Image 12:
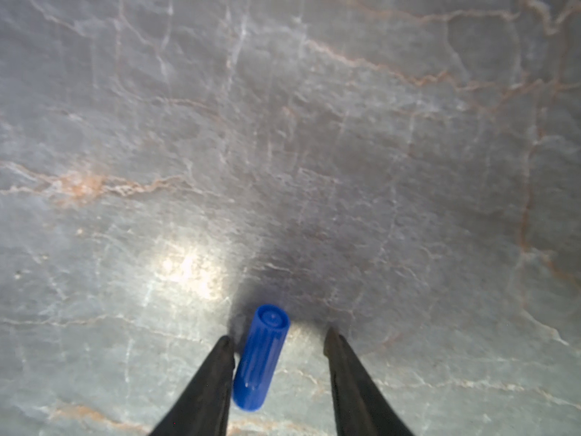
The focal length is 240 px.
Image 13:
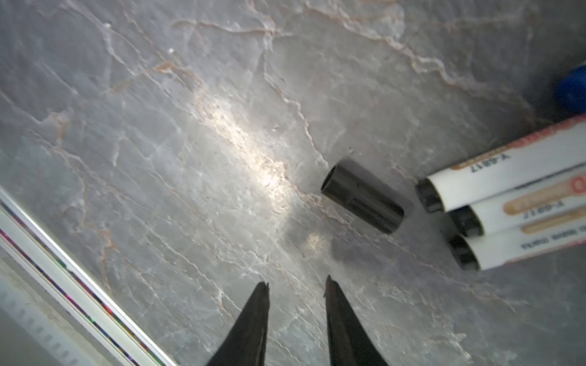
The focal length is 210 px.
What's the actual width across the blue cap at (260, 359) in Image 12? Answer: ~13 mm.
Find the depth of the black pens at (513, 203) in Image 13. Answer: ~73 mm.
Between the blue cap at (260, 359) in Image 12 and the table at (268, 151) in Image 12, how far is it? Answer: ~68 mm.
